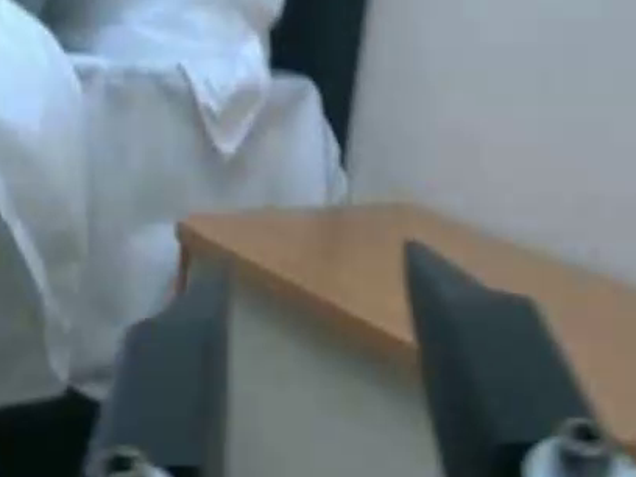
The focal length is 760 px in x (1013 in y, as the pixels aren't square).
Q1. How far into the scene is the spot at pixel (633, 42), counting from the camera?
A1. It's roughly 744 mm from the lens.

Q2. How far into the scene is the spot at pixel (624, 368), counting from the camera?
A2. It's roughly 540 mm from the lens.

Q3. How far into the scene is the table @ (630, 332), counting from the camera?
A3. It's roughly 620 mm from the lens.

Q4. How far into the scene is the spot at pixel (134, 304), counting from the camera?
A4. It's roughly 724 mm from the lens.

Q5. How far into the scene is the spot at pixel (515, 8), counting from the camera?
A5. It's roughly 823 mm from the lens.

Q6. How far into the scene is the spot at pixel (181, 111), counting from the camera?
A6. It's roughly 757 mm from the lens.

